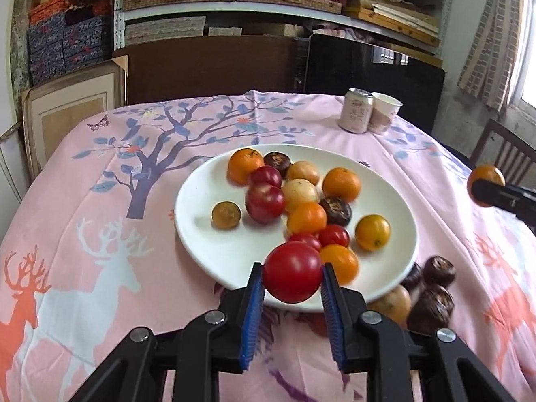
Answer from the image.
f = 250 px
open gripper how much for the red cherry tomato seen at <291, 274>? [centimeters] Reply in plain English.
The real width of the red cherry tomato seen at <291, 274> is roughly 2.7 centimeters.
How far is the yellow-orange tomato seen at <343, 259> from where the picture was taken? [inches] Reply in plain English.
The camera is separated from the yellow-orange tomato seen at <343, 259> by 7.6 inches.
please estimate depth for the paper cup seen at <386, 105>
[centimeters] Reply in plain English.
In this image, the depth of the paper cup seen at <386, 105> is roughly 48.0 centimeters.
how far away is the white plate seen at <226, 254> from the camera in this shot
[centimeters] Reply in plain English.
The depth of the white plate seen at <226, 254> is 22.0 centimeters.
